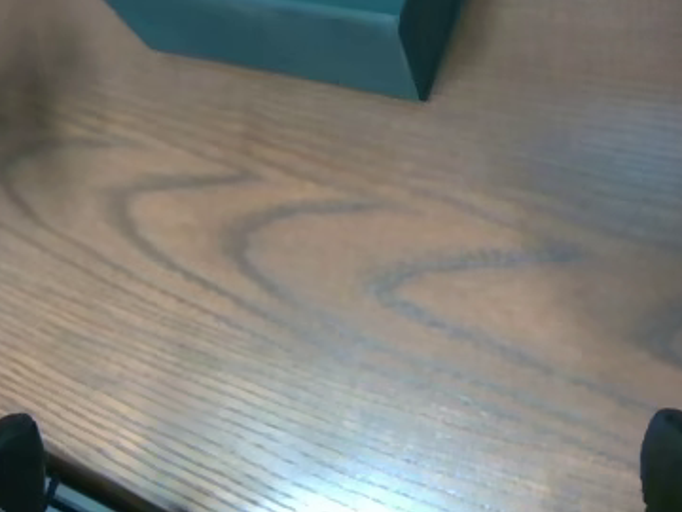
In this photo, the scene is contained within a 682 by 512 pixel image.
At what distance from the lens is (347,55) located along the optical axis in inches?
13.29

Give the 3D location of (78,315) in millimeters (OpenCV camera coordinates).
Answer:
(-172, 39, 400)

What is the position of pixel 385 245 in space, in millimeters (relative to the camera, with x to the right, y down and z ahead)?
(25, -6, 355)

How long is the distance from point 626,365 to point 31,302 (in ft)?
1.206

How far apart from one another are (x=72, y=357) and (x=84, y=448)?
0.189ft

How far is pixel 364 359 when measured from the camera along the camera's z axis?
13.47 inches

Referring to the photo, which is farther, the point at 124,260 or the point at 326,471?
the point at 124,260

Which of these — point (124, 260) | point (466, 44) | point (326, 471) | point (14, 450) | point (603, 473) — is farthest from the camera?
point (124, 260)

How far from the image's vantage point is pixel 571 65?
13.81 inches

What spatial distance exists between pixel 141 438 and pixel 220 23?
9.81 inches

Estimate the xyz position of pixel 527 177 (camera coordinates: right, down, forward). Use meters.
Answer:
(0.104, -0.044, 0.342)

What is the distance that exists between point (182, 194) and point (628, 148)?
269 mm

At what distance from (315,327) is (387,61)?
153mm

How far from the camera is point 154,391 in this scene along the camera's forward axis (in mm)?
372

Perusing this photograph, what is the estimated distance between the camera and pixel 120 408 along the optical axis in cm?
37.6

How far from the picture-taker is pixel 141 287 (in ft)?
1.288

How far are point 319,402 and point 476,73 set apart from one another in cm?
21.3

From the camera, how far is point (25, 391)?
1.303ft

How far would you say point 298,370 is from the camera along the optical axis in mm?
351

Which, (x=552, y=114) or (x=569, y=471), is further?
(x=552, y=114)

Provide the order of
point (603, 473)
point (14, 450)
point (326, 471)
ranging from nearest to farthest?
point (14, 450) < point (603, 473) < point (326, 471)

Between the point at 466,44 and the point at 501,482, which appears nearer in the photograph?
the point at 501,482

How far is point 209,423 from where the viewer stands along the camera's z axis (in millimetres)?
358
